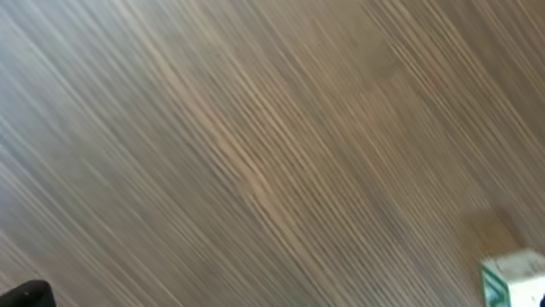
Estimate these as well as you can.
<question>Tell me how far into the scene the green-edged cube at (x=520, y=288) sits, measured from the camera. A rough figure will do. Answer in a sentence.</question>
<answer>The green-edged cube at (x=520, y=288) is at a depth of 24 cm.</answer>
<question>Based on this photo, what's the distance between the spot at (x=278, y=218) and the green-edged cube at (x=520, y=288)? A rough figure will do. Answer in a sentence.</question>
<answer>The distance from the spot at (x=278, y=218) to the green-edged cube at (x=520, y=288) is 12 cm.</answer>
<question>Estimate the distance that separates the spot at (x=460, y=101) and the spot at (x=470, y=117). A rough figure will do. Answer in a sentence.</question>
<answer>The spot at (x=470, y=117) lies at a distance from the spot at (x=460, y=101) of about 1 cm.</answer>
<question>Could you estimate how far the spot at (x=278, y=218) is from the camera? A rough figure will do. Answer in a sentence.</question>
<answer>Relative to the camera, the spot at (x=278, y=218) sits at a depth of 25 cm.</answer>
<question>Let me know the depth of the spot at (x=454, y=222). A rough figure will do. Answer in a sentence.</question>
<answer>The camera is separated from the spot at (x=454, y=222) by 26 cm.</answer>
<question>How much distance separates the camera from the spot at (x=24, y=265)? A rough figure will do. Answer in a sentence.</question>
<answer>The spot at (x=24, y=265) appears at a camera distance of 25 cm.</answer>
<question>Work out how far the spot at (x=264, y=184) is from the camera's viewpoint. A rough figure will do. Answer in a sentence.</question>
<answer>The distance from the camera to the spot at (x=264, y=184) is 25 cm.</answer>
<question>Tell me the distance from the viewpoint to the spot at (x=366, y=192). A rough figure will do. Answer in a sentence.</question>
<answer>From where the picture was taken, the spot at (x=366, y=192) is about 26 cm away.</answer>
